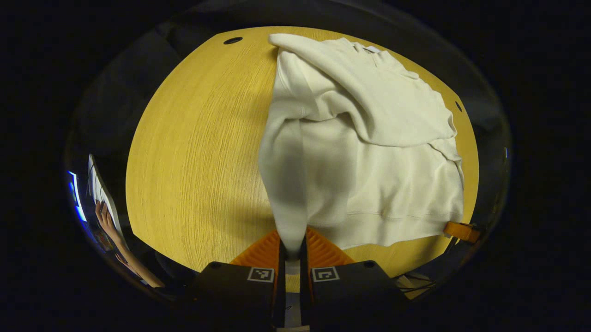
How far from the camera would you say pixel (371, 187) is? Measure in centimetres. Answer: 15.3 cm
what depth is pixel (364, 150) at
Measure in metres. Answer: 0.154 m
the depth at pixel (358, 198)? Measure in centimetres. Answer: 15.1 cm
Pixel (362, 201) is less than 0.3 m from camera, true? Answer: yes
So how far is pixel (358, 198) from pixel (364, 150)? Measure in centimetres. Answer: 6.2 cm
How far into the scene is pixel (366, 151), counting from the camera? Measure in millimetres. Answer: 154 mm
